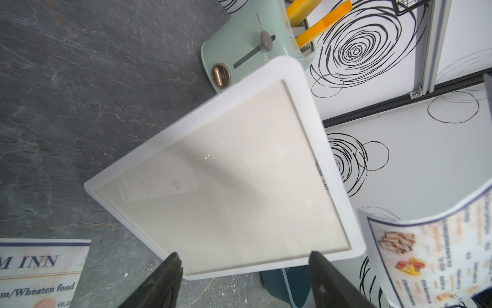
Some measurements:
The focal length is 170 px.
* **end-effector offset to the teal bin at [286, 282]:** Right: 7.0 cm, down: 22.1 cm and forward: 10.5 cm
